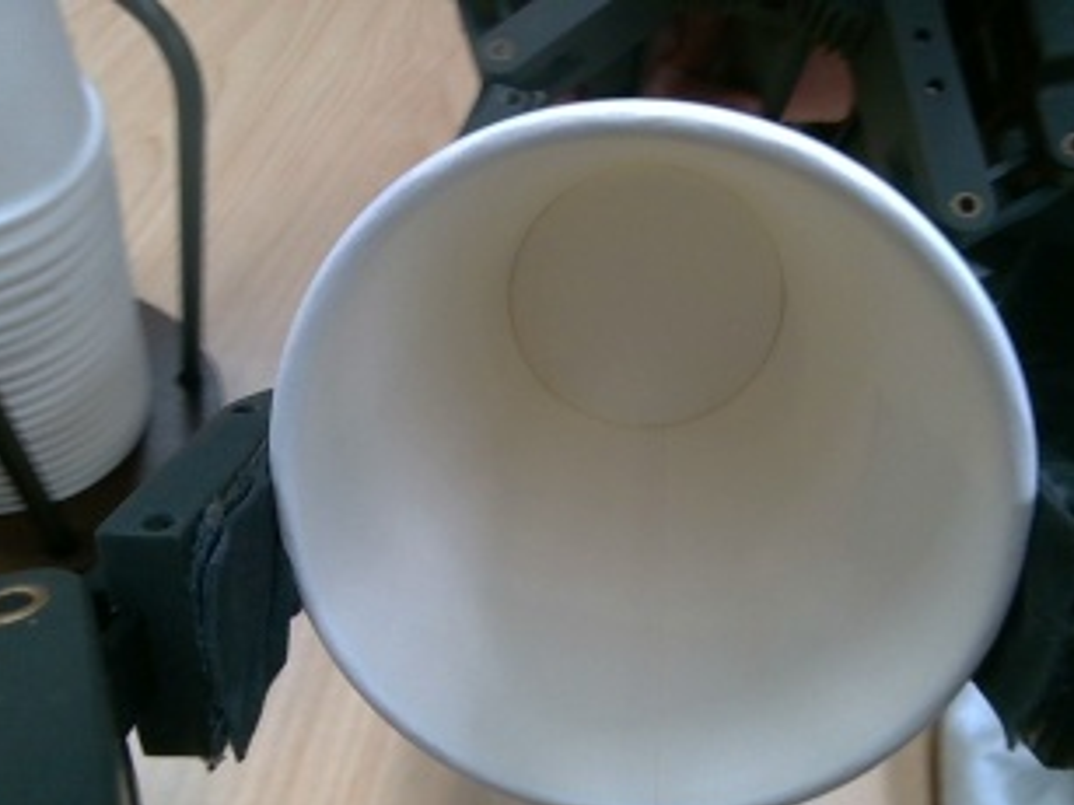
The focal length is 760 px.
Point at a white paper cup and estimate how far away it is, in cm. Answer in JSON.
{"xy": [655, 428], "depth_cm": 12.4}
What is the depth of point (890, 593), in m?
0.080
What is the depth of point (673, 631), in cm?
9.3
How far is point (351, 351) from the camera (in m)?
0.078
